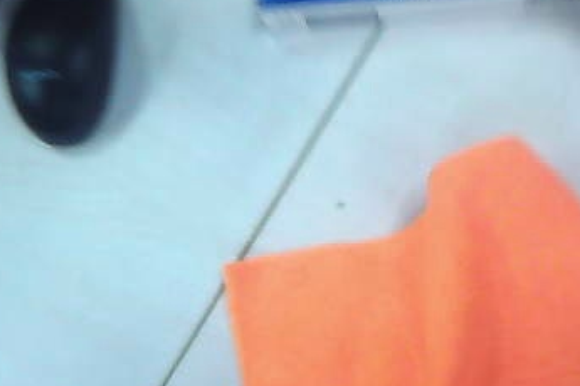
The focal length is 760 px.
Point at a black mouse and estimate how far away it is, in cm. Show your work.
Pixel: (64, 26)
Opposite edges: (5, 52), (114, 58)
Apparent size = √((114 − 5)² + (58 − 52)²) = 109 px
True size ≈ 6.0 cm
Depth = focal length × true size ÷ apparent size = 760 × 6.0 ÷ 109 = 41.8 cm
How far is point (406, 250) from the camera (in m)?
0.364
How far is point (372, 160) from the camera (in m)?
0.395
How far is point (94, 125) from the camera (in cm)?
43.4
